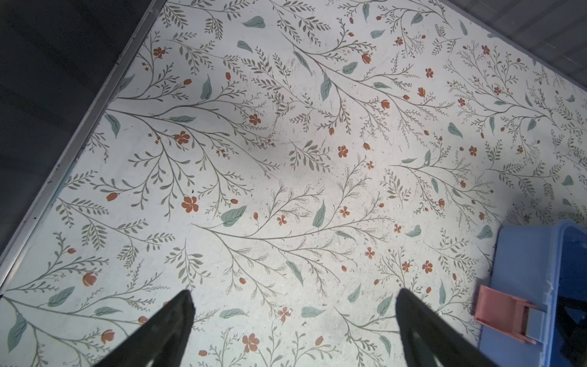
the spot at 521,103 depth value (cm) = 38.6
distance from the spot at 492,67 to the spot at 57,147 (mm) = 691
